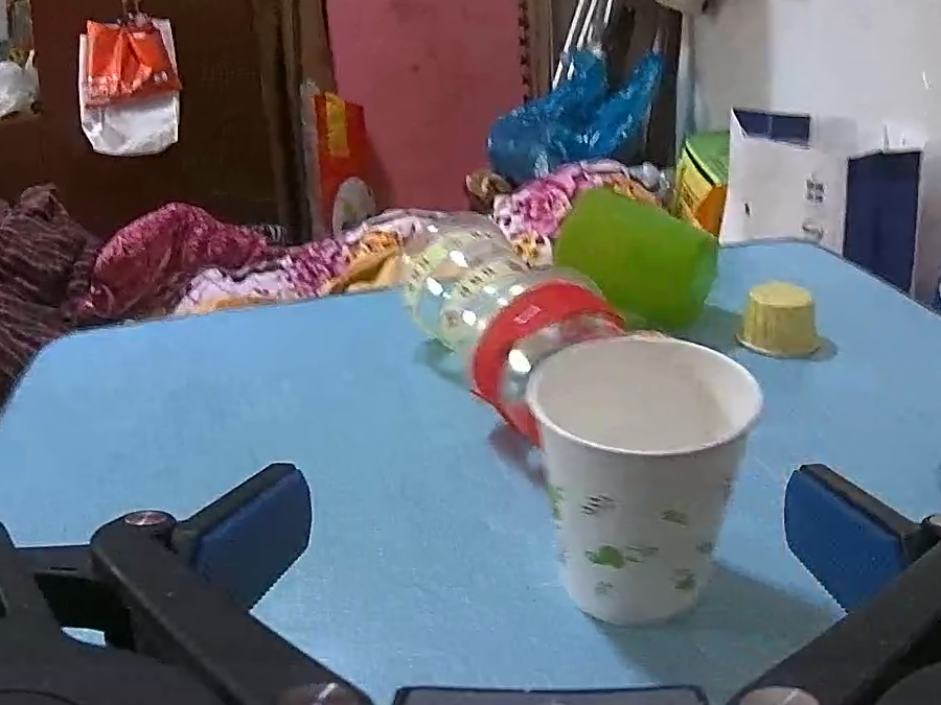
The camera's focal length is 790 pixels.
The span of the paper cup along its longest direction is 95 millimeters.
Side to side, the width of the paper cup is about 60 millimeters.
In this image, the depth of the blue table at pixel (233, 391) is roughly 398 millimeters.
